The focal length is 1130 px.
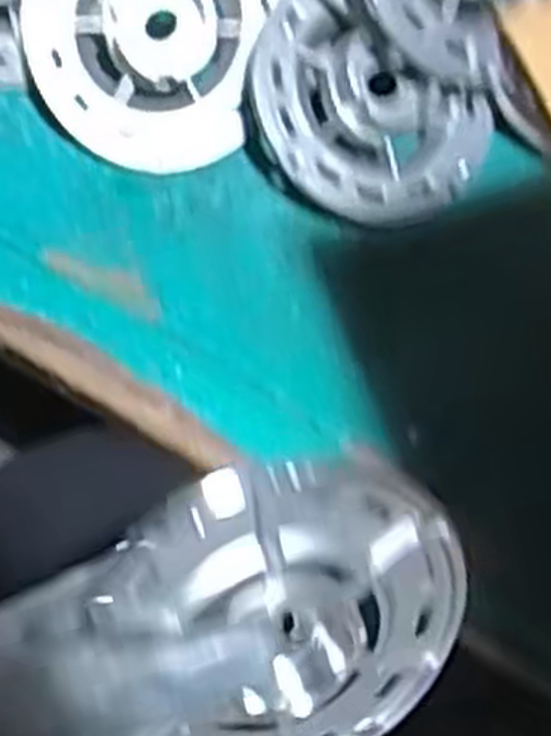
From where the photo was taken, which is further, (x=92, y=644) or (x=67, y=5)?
(x=67, y=5)

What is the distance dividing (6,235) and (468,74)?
0.204 meters

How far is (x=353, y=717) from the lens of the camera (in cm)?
33.0

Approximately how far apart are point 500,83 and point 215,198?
5.05 inches

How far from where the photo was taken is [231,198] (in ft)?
1.661

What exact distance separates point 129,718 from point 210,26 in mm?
313

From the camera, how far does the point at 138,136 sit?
504 mm

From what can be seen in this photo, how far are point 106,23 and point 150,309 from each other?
118mm

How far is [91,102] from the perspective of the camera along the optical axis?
0.494m

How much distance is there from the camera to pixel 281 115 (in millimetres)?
485

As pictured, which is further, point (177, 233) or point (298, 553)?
point (177, 233)

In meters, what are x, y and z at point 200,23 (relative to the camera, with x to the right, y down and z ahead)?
(-0.032, -0.141, 0.487)

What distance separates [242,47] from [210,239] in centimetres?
8.2

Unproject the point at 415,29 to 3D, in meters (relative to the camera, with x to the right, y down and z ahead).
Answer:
(0.054, -0.133, 0.477)

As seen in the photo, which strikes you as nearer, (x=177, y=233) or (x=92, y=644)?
(x=92, y=644)

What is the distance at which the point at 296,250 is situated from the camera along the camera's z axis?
0.494 meters

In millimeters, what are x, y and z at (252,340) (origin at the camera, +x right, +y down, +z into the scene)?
(-10, -11, 479)

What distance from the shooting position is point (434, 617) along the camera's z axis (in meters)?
0.322

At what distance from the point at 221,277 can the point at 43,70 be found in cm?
11.6

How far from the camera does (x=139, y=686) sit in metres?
0.265

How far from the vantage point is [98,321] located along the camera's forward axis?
18.85 inches
